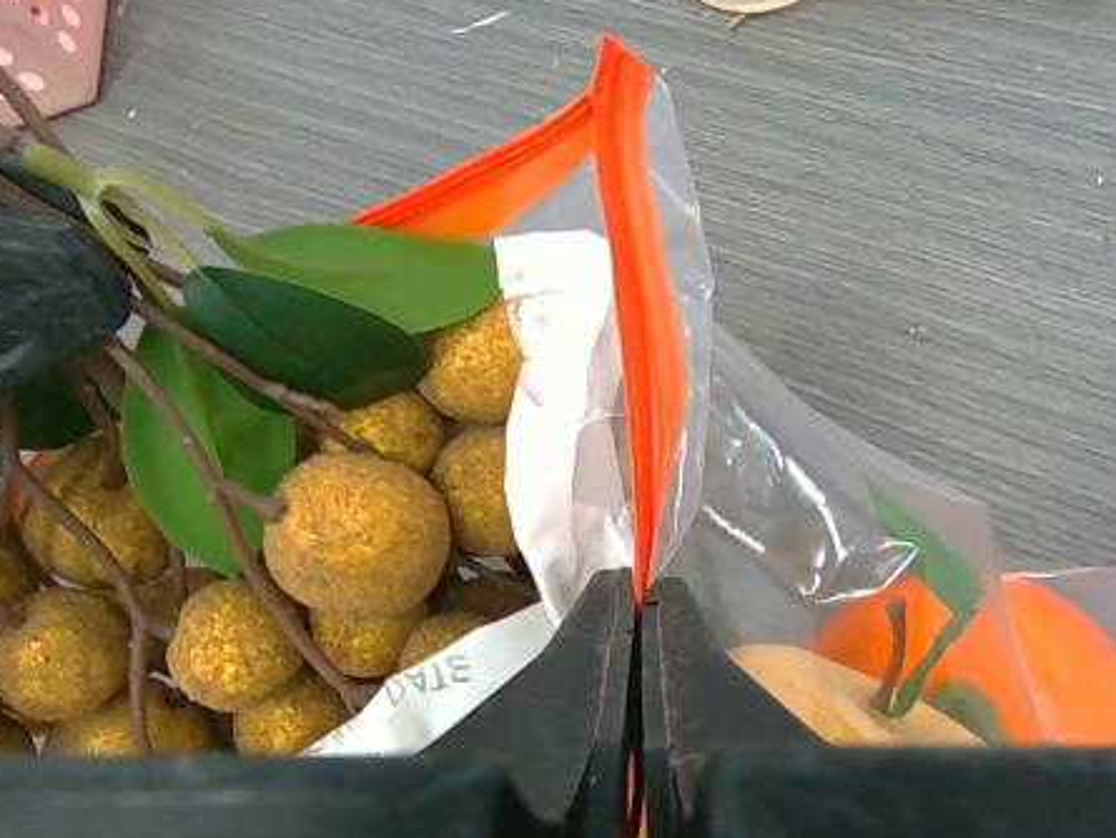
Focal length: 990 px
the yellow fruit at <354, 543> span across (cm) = 3
